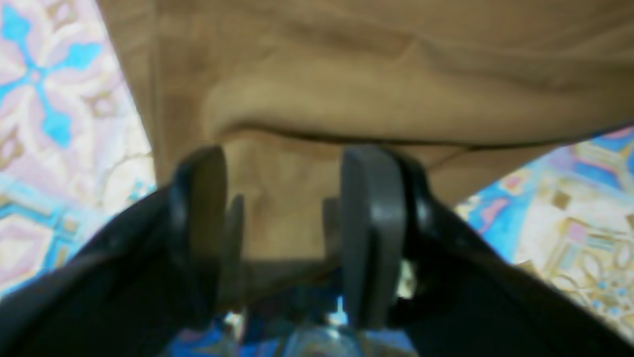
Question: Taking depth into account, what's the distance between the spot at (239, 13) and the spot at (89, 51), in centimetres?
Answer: 6.9

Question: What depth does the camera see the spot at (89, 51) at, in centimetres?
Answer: 19.0

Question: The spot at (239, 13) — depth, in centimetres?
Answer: 19.2

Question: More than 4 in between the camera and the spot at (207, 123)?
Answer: yes

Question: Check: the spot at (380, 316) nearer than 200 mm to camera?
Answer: yes

